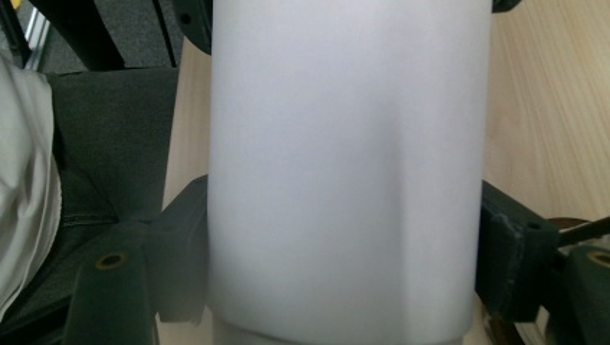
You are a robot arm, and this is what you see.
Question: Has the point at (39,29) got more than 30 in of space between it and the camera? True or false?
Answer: True.

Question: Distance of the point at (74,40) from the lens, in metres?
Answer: It's roughly 0.449 m from the lens.

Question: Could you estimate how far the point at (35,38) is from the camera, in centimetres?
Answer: About 113.9 cm.

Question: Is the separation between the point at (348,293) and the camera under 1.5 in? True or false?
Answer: False.

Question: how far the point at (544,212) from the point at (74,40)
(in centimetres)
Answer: Estimated: 59.1 cm.

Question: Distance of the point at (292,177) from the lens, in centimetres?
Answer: Approximately 6.5 cm.

